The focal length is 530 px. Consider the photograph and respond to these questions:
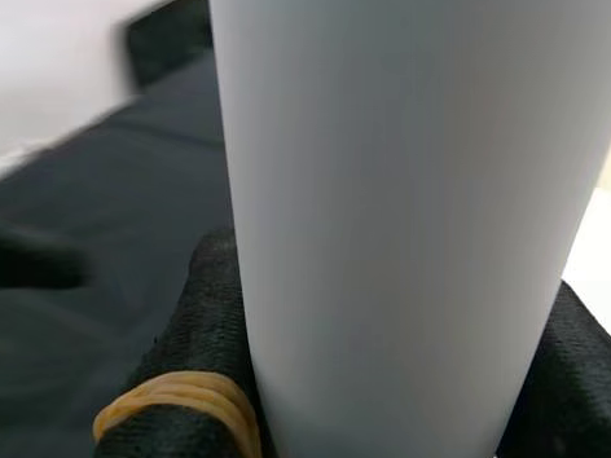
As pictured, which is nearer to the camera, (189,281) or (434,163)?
(434,163)

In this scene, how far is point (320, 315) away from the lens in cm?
5.3

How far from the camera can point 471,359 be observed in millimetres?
54

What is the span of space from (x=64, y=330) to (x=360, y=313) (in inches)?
8.18

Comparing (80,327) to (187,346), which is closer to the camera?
(187,346)

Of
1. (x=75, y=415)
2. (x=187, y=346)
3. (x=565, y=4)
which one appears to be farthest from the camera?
(x=75, y=415)

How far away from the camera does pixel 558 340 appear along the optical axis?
6.3 cm

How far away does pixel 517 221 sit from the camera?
0.054 m

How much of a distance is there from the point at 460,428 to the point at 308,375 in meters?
0.019

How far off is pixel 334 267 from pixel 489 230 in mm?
17

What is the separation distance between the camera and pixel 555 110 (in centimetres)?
4.8

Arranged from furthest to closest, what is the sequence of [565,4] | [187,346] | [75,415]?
1. [75,415]
2. [187,346]
3. [565,4]

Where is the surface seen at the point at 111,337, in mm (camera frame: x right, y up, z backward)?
(-83, -46, -224)

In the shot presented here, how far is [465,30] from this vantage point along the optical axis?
0.140ft

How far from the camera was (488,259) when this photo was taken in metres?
0.055

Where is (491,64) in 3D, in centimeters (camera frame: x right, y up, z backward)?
(1.6, 1.4, -4.4)

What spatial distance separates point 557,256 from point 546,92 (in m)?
0.020

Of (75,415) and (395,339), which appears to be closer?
(395,339)

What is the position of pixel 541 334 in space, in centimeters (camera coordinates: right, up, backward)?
(2.8, -1.2, -6.0)

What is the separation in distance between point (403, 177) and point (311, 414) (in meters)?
0.028

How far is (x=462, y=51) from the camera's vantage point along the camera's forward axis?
4.3 centimetres

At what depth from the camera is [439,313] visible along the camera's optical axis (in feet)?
0.179
